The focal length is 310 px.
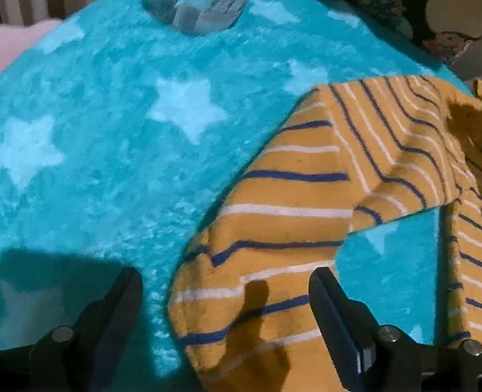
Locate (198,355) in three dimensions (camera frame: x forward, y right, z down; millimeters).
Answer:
(128, -19, 74)

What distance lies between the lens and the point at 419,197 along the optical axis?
0.189 metres

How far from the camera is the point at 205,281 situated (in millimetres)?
138

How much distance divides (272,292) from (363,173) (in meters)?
0.120

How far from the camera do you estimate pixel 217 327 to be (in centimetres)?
13.2

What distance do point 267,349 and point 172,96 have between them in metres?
0.173

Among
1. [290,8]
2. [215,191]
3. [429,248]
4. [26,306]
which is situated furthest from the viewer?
[290,8]

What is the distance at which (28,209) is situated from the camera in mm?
147

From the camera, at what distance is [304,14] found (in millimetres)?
298

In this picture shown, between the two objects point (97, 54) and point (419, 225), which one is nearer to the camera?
point (97, 54)

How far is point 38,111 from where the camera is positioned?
0.552ft

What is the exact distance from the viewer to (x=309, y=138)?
18.3cm

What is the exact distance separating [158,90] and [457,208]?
0.894 feet

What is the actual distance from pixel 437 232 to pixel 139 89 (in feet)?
0.889

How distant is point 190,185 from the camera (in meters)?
0.184

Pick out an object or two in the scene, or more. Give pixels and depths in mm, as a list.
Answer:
- mustard striped knit garment (330, 207): 164 mm
- teal star-patterned plush blanket (89, 166): 168 mm

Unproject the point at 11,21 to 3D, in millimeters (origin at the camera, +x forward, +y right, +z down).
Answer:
(610, -673, -516)

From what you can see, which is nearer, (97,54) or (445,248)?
(97,54)
